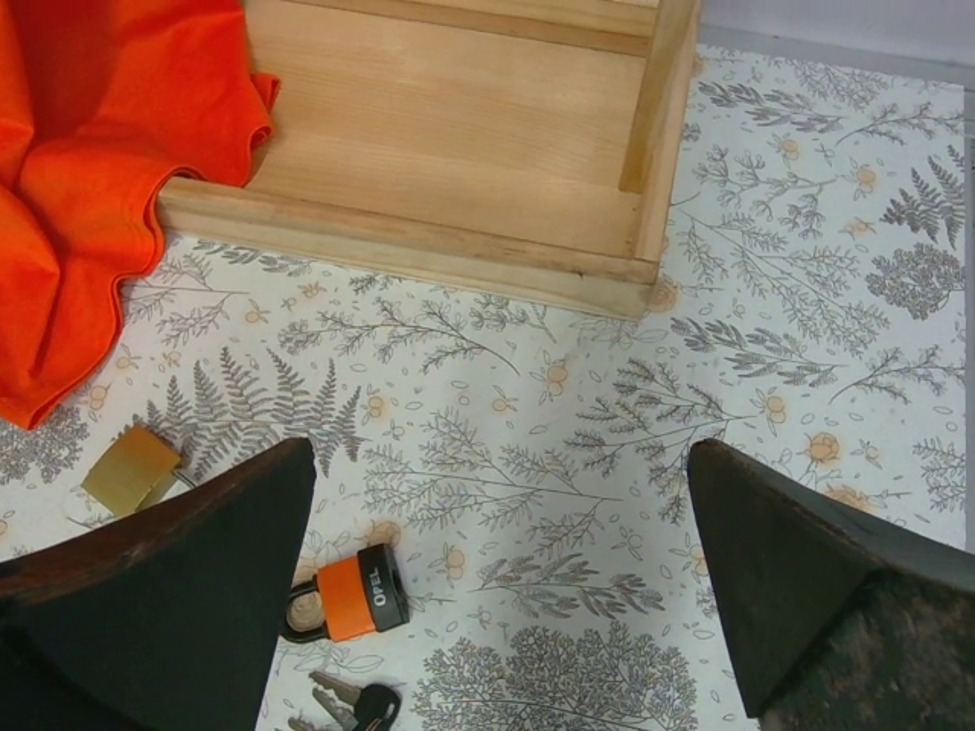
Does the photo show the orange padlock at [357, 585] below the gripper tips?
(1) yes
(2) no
(1)

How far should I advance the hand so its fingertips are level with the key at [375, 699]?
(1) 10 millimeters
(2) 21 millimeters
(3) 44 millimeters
(1)

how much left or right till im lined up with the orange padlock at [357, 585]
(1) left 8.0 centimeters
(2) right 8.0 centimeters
(1)

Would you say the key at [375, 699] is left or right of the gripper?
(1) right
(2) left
(2)

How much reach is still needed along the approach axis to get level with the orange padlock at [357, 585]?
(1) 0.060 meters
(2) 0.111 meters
(1)

